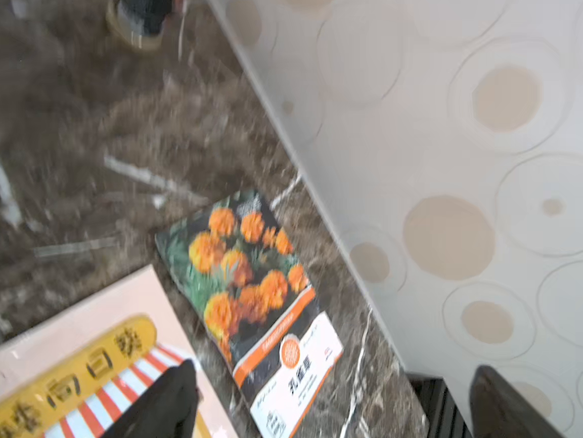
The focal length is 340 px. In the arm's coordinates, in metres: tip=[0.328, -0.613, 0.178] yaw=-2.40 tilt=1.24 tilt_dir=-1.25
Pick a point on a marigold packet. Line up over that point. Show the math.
Marigold packet: pixel (226, 250)
Where the gripper would land: (104, 408)
Error right in the picture ≈ 0.058 m
Error up in the picture ≈ 0.104 m
Picture right, in the arm's axes = (cos(yaw), sin(yaw)) = (cos(-2.40), sin(-2.40)) = (-0.737, -0.675)
Picture up, in the arm's axes = (-sin(yaw), cos(yaw)) = (0.675, -0.737)
Move = error right · picture right + error up · picture up = 0.058 · (-0.737, -0.675) + 0.104 · (0.675, -0.737) = (0.027, -0.116) m
New position = tip + move = (0.328, -0.613) + (0.027, -0.116) = (0.355, -0.729) m
Distance to move = √(0.027² + (-0.116)²) = 0.119 m
Lined up before moving (within 0.02 m)? 0.119 ≥ 0.02, so no
